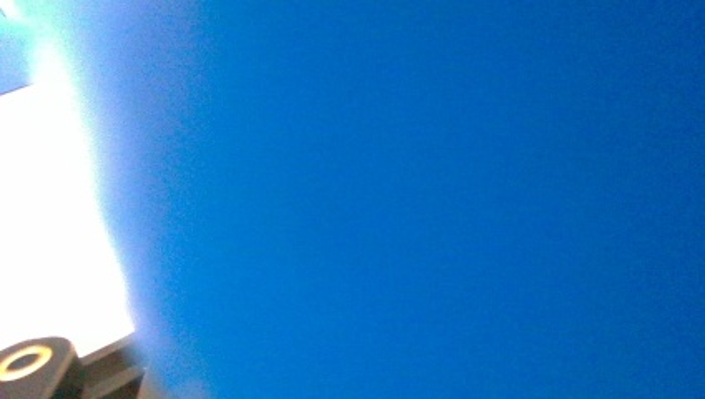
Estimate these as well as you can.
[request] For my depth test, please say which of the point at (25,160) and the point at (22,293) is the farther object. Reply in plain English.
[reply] The point at (25,160) is the farther one.
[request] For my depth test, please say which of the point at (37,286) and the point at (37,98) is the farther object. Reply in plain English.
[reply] The point at (37,98) is the farther one.
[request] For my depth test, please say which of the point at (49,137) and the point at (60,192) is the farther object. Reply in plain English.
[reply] The point at (49,137) is the farther one.
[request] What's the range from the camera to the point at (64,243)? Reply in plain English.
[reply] I'd estimate 18.6 cm.
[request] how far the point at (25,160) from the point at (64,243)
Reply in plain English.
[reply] Straight line: 8.6 cm.
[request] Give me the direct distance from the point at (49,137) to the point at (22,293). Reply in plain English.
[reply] Roughly 12.9 cm in a straight line.
